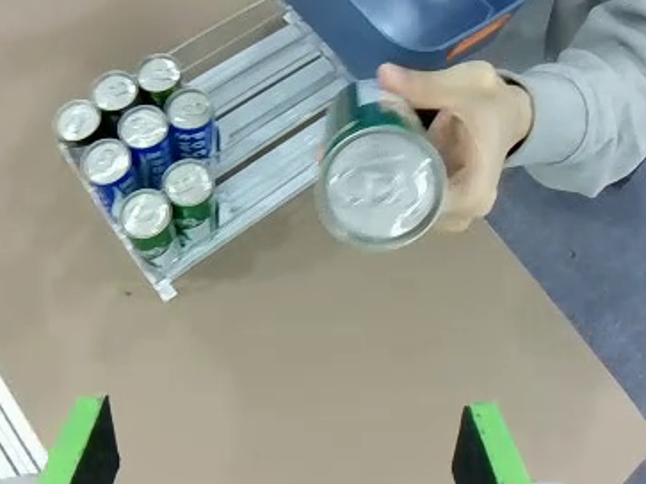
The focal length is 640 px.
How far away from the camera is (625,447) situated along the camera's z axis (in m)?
0.73

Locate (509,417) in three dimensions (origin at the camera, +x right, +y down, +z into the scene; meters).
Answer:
(0.226, 0.209, 0.729)

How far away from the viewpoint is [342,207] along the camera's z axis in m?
0.26

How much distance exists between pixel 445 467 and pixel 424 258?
25.2cm

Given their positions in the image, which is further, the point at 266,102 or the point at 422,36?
the point at 266,102

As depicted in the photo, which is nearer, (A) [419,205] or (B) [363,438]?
(A) [419,205]

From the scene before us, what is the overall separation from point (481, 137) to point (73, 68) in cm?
66.2

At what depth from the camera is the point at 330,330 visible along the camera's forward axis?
0.74 m

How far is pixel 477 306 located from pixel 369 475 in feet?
0.79

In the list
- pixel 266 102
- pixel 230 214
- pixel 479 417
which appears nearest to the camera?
pixel 479 417

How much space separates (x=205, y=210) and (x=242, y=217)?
0.12 m

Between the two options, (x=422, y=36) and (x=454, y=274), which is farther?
(x=454, y=274)

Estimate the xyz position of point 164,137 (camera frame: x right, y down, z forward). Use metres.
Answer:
(-0.165, -0.109, 0.649)

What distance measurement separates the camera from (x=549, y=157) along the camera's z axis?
45.0 centimetres

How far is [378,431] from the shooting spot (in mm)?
709

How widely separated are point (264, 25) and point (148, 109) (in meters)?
0.29

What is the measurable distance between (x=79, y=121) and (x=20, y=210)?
0.17 m

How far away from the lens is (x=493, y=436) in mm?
123

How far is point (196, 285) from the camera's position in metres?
0.74

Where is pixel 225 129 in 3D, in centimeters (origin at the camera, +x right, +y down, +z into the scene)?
(-12.5, -14.5, 80.6)

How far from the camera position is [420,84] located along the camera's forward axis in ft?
1.13

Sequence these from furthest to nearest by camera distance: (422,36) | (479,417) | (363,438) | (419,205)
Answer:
(363,438)
(422,36)
(419,205)
(479,417)

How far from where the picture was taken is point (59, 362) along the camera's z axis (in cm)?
69.6
